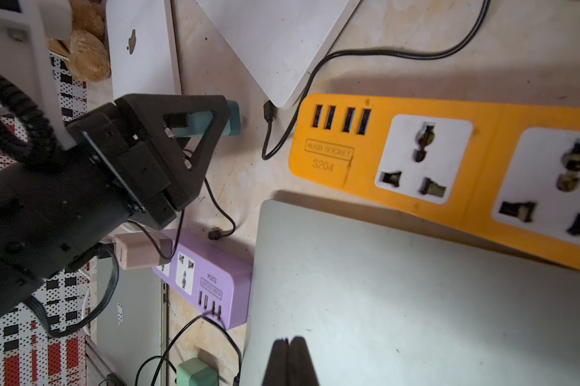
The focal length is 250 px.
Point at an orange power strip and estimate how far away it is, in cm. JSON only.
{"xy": [471, 166], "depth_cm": 10.7}
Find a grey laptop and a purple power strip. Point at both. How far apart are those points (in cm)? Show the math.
Grey laptop: at (432, 327), depth ≈ 13.1 cm
Purple power strip: at (212, 283), depth ≈ 22.9 cm
Offset in the image plane ≈ 14.3 cm
Depth offset = 22.9 - 13.1 = 9.8 cm
Total distance = sqrt(offset in the image plane^2 + depth offset^2) = sqrt(14.3^2 + 9.8^2) = 17.3 cm
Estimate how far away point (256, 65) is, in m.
0.22
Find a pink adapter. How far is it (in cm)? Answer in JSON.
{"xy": [142, 250], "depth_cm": 25.1}
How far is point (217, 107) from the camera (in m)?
0.19
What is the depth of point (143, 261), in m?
0.25
